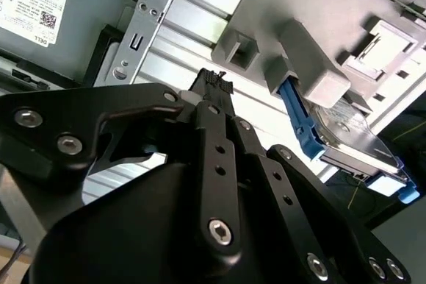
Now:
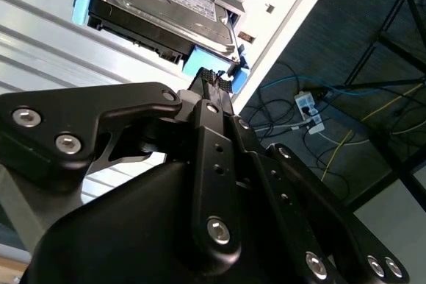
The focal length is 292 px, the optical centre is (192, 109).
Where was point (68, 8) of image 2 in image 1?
hidden
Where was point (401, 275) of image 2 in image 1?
on the gripper
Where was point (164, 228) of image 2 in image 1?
on the gripper
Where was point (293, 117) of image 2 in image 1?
hidden
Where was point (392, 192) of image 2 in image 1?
[421, 208]
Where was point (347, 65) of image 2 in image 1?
hidden
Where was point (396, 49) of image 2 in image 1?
out of view
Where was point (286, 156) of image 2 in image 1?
on the gripper
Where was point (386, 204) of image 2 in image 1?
[415, 220]
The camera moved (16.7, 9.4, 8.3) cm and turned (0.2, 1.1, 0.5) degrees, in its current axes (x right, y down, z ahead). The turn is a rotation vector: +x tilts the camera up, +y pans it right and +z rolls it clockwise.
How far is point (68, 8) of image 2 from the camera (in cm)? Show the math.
Match in image 1: hidden, so can't triangulate
Estimated depth ≈ 32.6 cm
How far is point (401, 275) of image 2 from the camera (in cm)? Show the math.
Match in image 1: it moves with the camera, so can't triangulate
Estimated depth ≈ 8.1 cm
